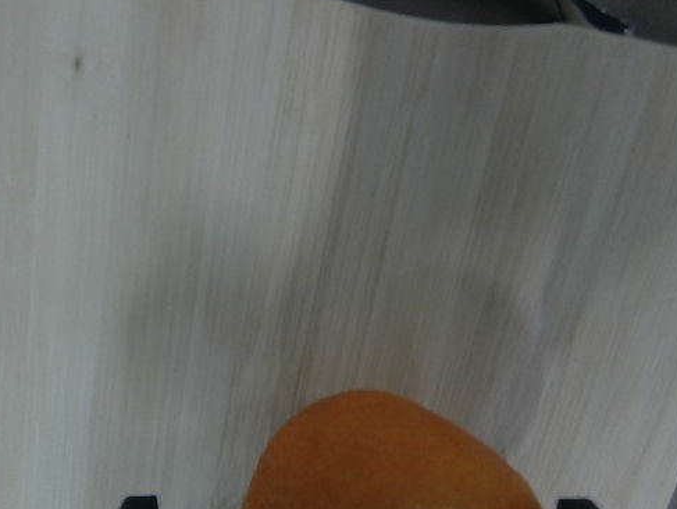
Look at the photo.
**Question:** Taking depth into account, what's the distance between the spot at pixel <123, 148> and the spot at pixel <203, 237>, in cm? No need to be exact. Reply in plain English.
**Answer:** The actual distance between the spot at pixel <123, 148> and the spot at pixel <203, 237> is close to 3 centimetres.

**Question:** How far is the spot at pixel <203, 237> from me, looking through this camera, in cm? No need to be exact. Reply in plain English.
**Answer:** The camera is separated from the spot at pixel <203, 237> by 17 centimetres.

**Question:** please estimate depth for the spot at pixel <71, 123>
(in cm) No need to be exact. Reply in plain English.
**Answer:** The spot at pixel <71, 123> has a depth from the camera of 16 centimetres.

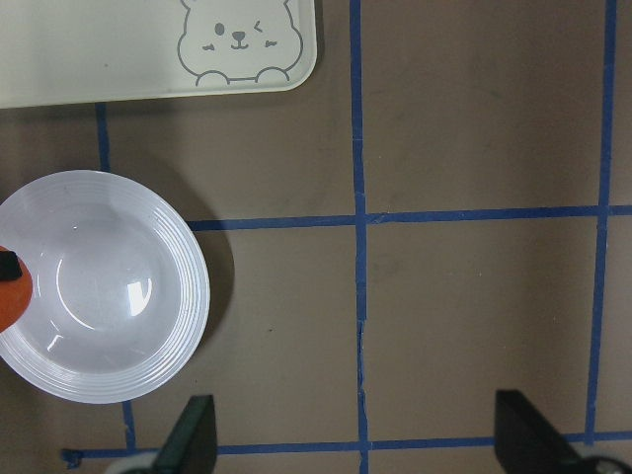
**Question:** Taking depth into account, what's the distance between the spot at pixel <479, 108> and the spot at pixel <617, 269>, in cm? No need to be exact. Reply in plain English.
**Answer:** The actual distance between the spot at pixel <479, 108> and the spot at pixel <617, 269> is close to 21 centimetres.

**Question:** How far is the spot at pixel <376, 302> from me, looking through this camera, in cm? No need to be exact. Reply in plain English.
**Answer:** The camera is separated from the spot at pixel <376, 302> by 46 centimetres.

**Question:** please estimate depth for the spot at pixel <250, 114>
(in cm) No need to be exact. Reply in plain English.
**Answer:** The spot at pixel <250, 114> has a depth from the camera of 43 centimetres.

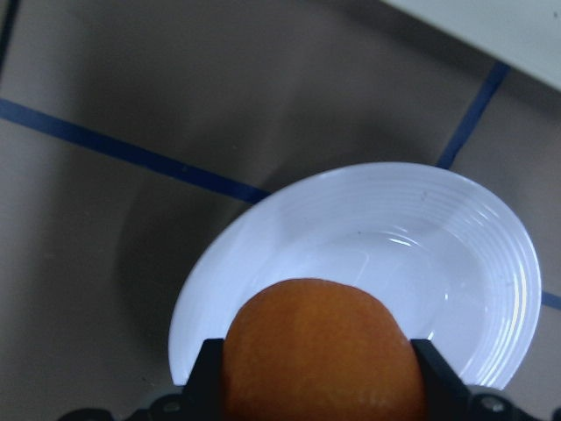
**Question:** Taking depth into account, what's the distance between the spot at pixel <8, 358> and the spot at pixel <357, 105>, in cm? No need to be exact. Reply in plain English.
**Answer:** The actual distance between the spot at pixel <8, 358> and the spot at pixel <357, 105> is close to 26 centimetres.

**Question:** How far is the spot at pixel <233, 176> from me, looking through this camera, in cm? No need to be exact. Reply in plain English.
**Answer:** The camera is separated from the spot at pixel <233, 176> by 23 centimetres.

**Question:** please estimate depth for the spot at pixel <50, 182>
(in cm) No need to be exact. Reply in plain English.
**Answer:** The spot at pixel <50, 182> has a depth from the camera of 22 centimetres.

